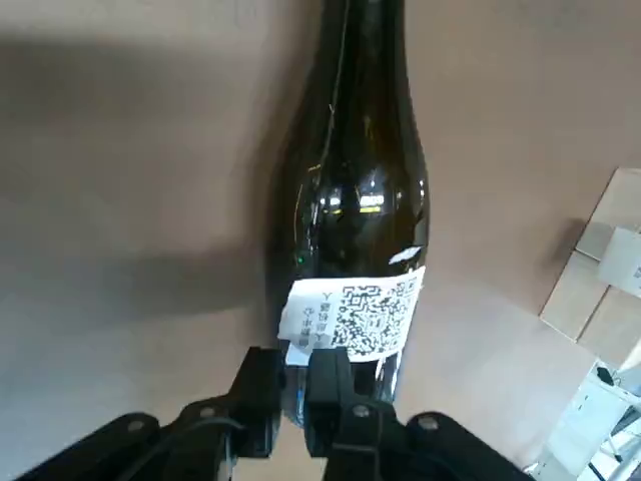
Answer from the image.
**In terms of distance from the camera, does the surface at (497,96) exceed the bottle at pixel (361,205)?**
Yes.

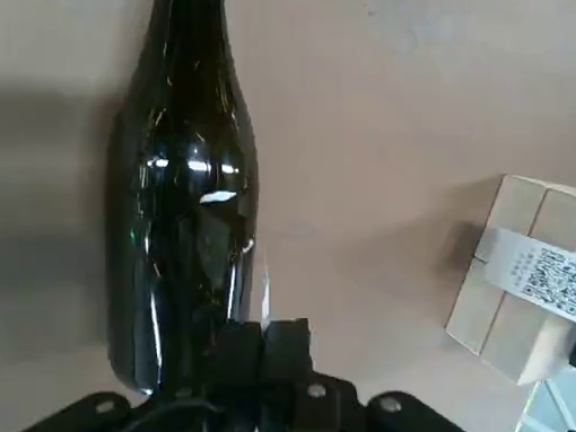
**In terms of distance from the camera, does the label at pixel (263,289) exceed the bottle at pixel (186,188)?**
Yes.

